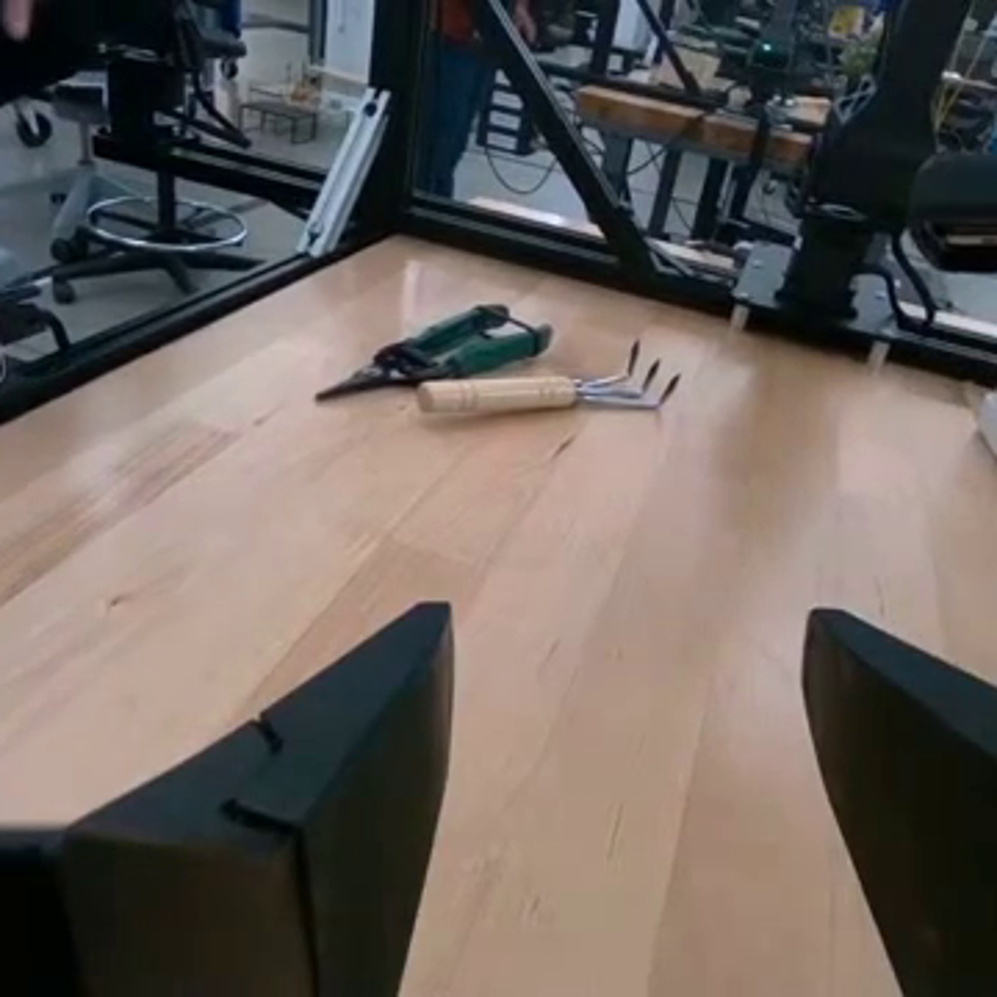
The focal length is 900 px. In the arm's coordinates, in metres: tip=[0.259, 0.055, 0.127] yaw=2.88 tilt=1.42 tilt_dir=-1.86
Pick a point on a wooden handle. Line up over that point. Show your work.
Wooden handle: at (508, 391)
Where the gripper would land: below the picture
Error right in the picture ≈ -0.017 m
Error up in the picture ≈ 0.367 m
Picture right, in the arm's axes = (cos(yaw), sin(yaw)) = (cos(2.88), sin(2.88)) = (-0.966, 0.259)
Picture up, in the arm's axes = (-sin(yaw), cos(yaw)) = (-0.259, -0.966)
Move = error right × picture right + error up × picture up = -0.017 × (-0.966, 0.259) + 0.367 × (-0.259, -0.966) = (-0.079, -0.359) m
New position = tip + move = (0.259, 0.055) + (-0.079, -0.359) = (0.180, -0.304) m
Length of the move = √((-0.079)² + (-0.359)²) = 0.368 m
Lined up to begin with (within 0.02 m)? 0.368 ≥ 0.02, so no
